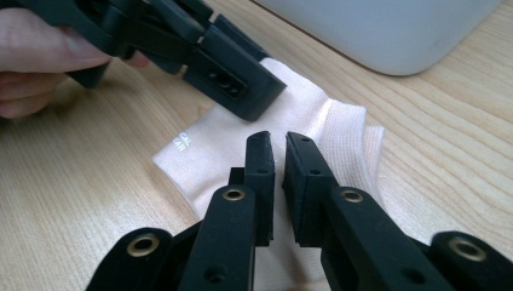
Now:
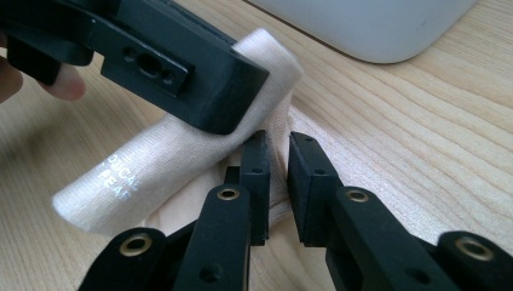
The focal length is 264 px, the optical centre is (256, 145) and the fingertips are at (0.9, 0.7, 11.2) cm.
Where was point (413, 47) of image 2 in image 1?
[421, 63]
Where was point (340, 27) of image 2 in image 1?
[360, 41]
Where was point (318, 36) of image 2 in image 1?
[337, 48]
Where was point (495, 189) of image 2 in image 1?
[492, 187]
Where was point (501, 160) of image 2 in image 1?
[497, 163]
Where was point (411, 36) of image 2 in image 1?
[424, 54]
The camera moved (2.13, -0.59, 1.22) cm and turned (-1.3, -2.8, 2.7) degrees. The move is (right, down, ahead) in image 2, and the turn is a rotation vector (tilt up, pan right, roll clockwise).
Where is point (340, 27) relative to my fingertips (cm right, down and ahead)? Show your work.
In image 1: (360, 41)
Lens distortion: small
With the camera's turn undone = (360, 41) rotated by (1.3, 2.8, -2.7) degrees = (371, 27)
Disparity in x = 371 − 340 = 31 px
Pixels from centre = 371 − 256 = 115 px
Depth = (focal length × move right − pixels from centre × move ahead) ÷ disparity = (264 × 2.13 − 115 × 1.22) ÷ 31 = (562.32 − 140.3) ÷ 31 = 422.02 ÷ 31 = 13.6 cm
Right of the camera = (x − centre x) × depth ÷ focal length = (340 − 256) × 13.6 ÷ 264 = 4.3 cm
Down from the camera = (y − centre y) × depth ÷ focal length = (27 − 145) × 13.6 ÷ 264 = -6.1 cm
Offset = (right, down, depth) − fingertips = (4.3, -6.1, 13.6) − (0.9, 0.7, 11.2) = (3.4, -6.8, 2.4) cm
If I closed now, would that point be between the fingertips? no
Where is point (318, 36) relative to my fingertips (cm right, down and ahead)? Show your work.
In image 1: (337, 48)
Lens distortion: small
With the camera's turn undone = (337, 48) rotated by (1.3, 2.8, -2.7) degrees = (347, 35)
Disparity in x = 347 − 318 = 29 px
Pixels from centre = 347 − 256 = 91 px
Depth = (focal length × move right − pixels from centre × move ahead) ÷ disparity = (264 × 2.13 − 91 × 1.22) ÷ 29 = (562.32 − 111.02) ÷ 29 = 451.3 ÷ 29 = 15.6 cm
Right of the camera = (x − centre x) × depth ÷ focal length = (318 − 256) × 15.6 ÷ 264 = 3.7 cm
Down from the camera = (y − centre y) × depth ÷ focal length = (36 − 145) × 15.6 ÷ 264 = -6.4 cm
Offset = (right, down, depth) − fingertips = (3.7, -6.4, 15.6) − (0.9, 0.7, 11.2) = (2.8, -7.1, 4.4) cm
If I closed now, would that point be between the fingertips? no
